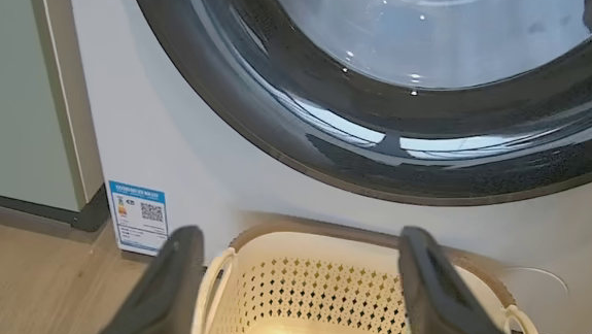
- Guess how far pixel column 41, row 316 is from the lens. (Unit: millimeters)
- 617 mm
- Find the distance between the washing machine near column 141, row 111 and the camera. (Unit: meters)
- 0.504 m
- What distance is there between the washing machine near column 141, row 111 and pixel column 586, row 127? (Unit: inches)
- 15.5 in
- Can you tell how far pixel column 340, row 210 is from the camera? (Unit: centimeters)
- 53.6 cm
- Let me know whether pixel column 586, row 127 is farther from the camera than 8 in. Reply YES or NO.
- YES
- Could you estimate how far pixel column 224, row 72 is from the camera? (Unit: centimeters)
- 42.2 cm
